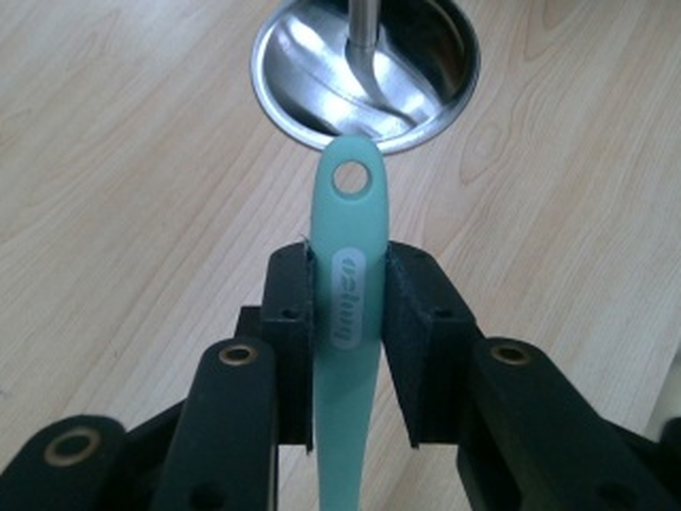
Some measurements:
Of the two, the mint-green plastic utensil handle at 350,265 and pixel 396,443, the farther is pixel 396,443.
From the lens, pixel 522,228 is about 0.266 m away.
Of pixel 373,252 and pixel 220,167, the one sitting further away is pixel 220,167.
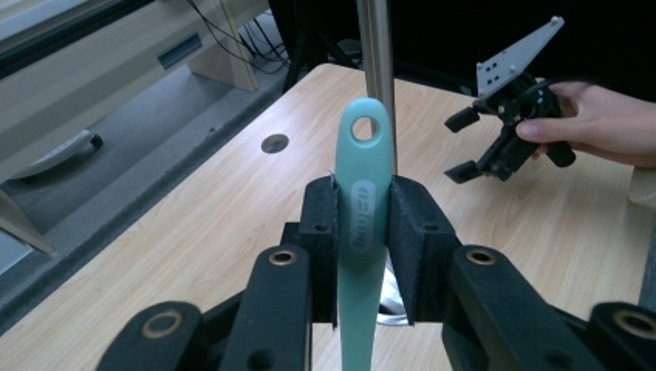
Of the two, the teal handle at 361,209 and pixel 282,271, the farther is the teal handle at 361,209.
From the lens, pixel 76,248 is about 1.279 m away.
Of pixel 129,297 and pixel 54,74, the one sitting further away is pixel 54,74.
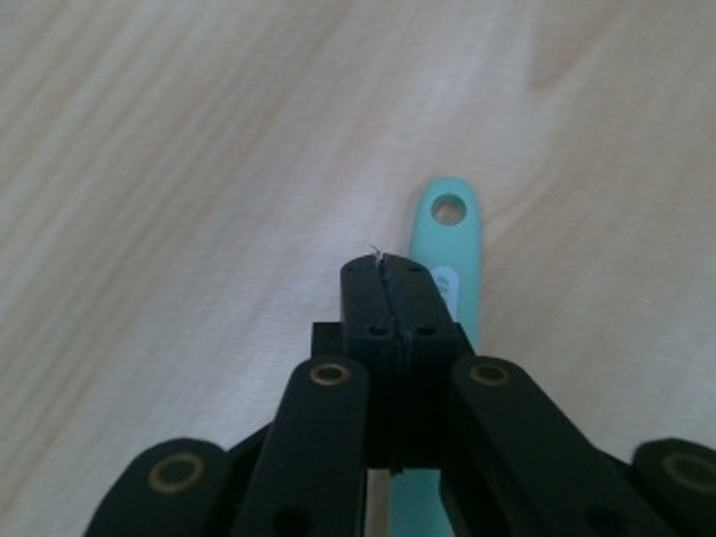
From the lens, the teal utensil handle at 450,231 is about 0.117 m away.
Of pixel 567,446 and pixel 74,189, the one sitting further away is pixel 74,189.
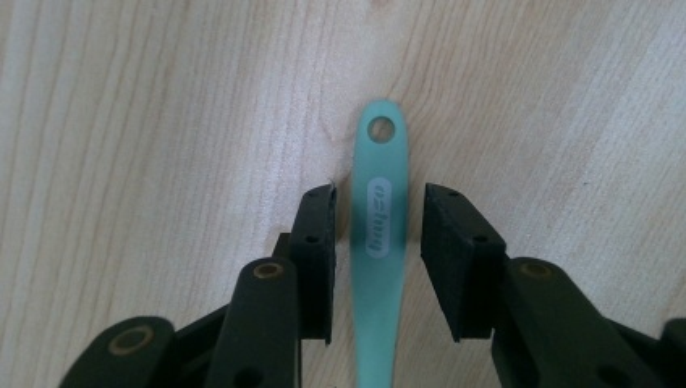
From the lens, the mint green utensil handle at 381,170 is about 0.106 m away.
